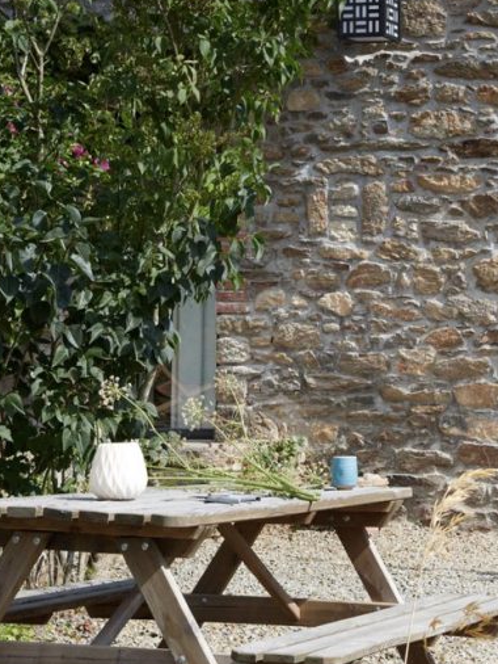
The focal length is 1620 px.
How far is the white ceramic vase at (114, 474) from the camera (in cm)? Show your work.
Endpoints: (88, 475), (148, 475)
True size ≈ 15.0 cm
Apparent size = 148 - 88 = 60 px
Depth = focal length × true size / apparent size = 1620 × 15.0 / 60 = 405.0 cm
